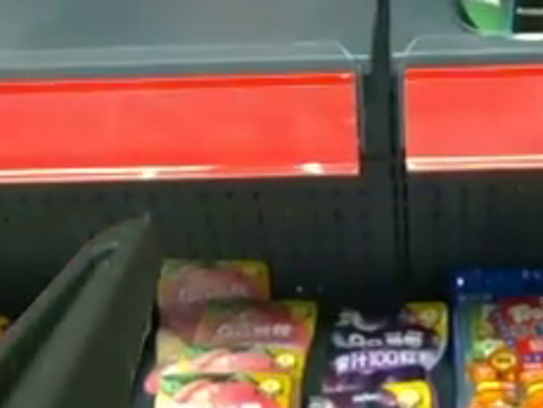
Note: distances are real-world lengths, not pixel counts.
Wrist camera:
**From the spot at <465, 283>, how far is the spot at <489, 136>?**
44.0 centimetres

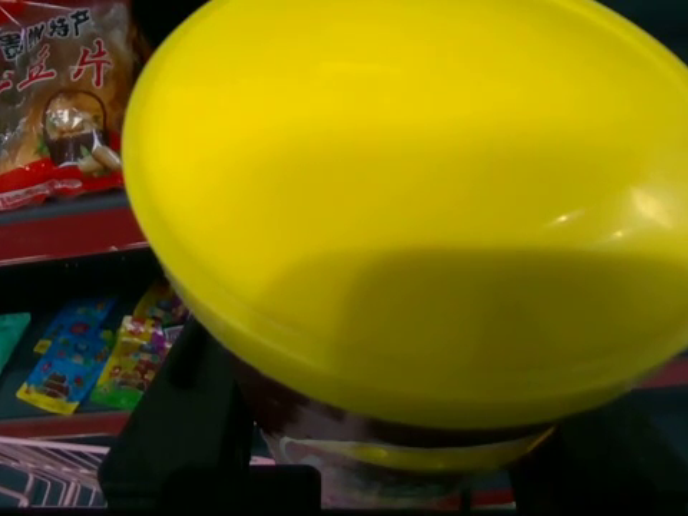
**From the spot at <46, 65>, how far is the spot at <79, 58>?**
3.4 centimetres

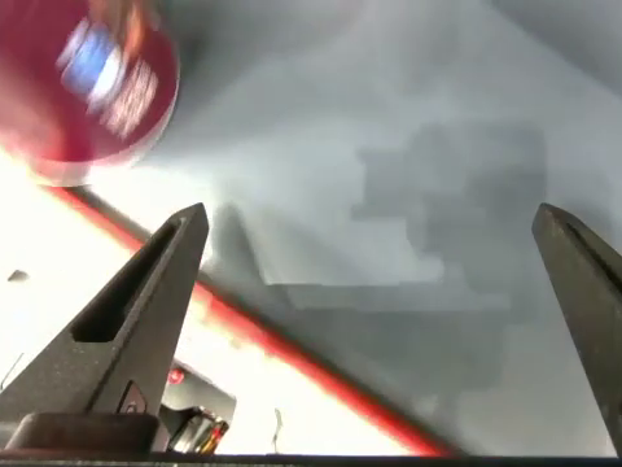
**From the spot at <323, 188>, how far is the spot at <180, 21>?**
8.0 centimetres

